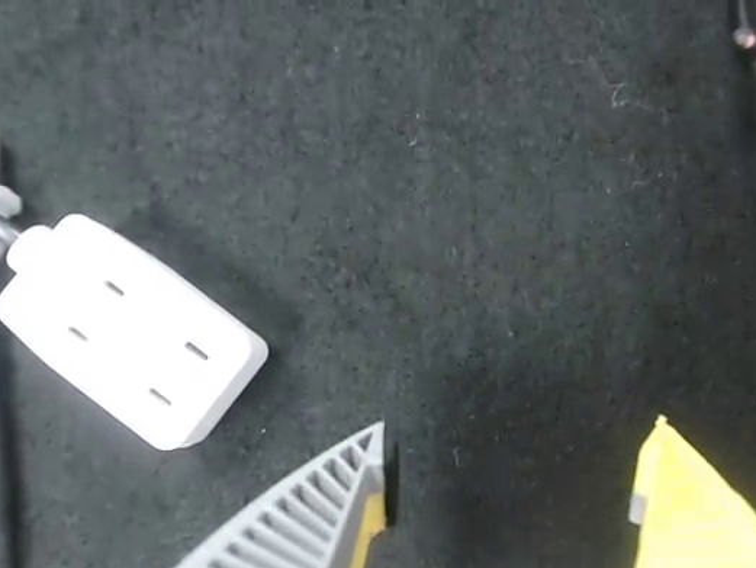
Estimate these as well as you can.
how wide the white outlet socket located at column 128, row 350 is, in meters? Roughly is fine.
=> 0.03
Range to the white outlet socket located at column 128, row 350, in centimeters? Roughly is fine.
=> 14
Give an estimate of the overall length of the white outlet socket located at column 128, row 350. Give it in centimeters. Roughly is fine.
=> 6
